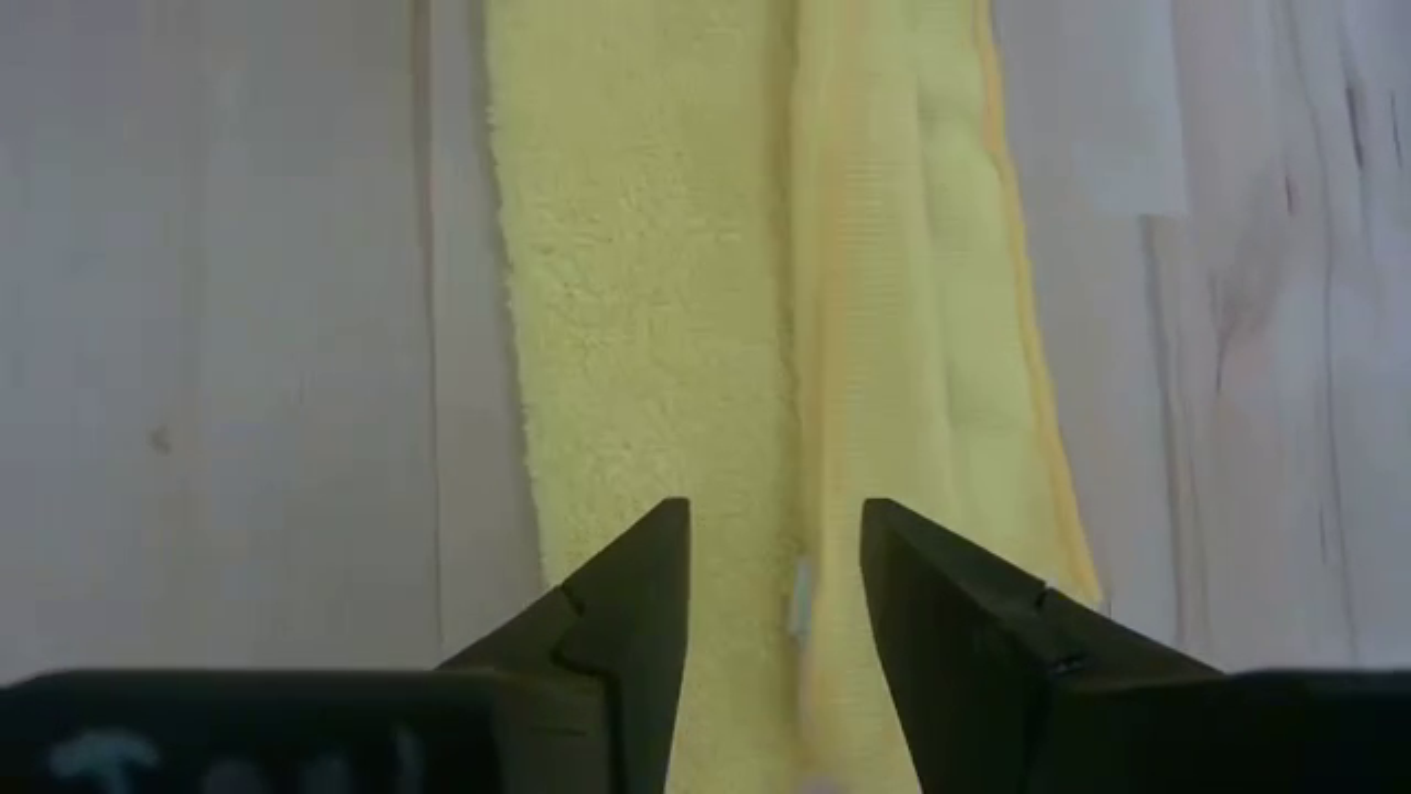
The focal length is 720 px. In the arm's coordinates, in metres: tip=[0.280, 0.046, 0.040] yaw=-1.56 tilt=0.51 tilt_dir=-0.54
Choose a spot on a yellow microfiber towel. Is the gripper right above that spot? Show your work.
Yellow microfiber towel: at (922, 378)
Where the gripper would land: (685, 497)
Gap right in the image ≈ 0.061 m
Gap up in the image ≈ 0.028 m
Image right, in the arm's axes = (cos(yaw), sin(yaw)) = (cos(-1.56), sin(-1.56)) = (0.011, -1.000)
Image up, in the arm's axes = (-sin(yaw), cos(yaw)) = (1.000, 0.011)
Move = gap right × image right + gap up × image up = 0.061 × (0.011, -1.000) + 0.028 × (1.000, 0.011) = (0.029, -0.061) m
New position = tip + move = (0.280, 0.046) + (0.029, -0.061) = (0.309, -0.015) m
Distance to move = √(0.029² + (-0.061)²) = 0.068 m
Lined up (within 0.02 m)? 0.068 ≥ 0.02, so no
